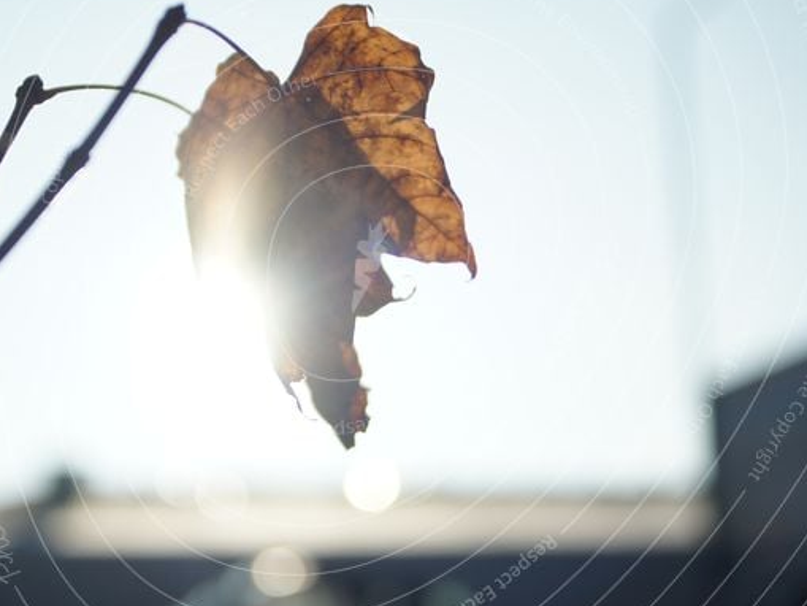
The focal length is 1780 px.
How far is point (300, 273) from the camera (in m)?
0.422
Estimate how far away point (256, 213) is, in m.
0.423
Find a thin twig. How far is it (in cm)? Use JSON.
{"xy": [67, 172], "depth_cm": 40.0}
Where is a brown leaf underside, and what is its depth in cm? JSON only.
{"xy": [324, 194], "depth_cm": 42.5}
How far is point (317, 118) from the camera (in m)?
0.424
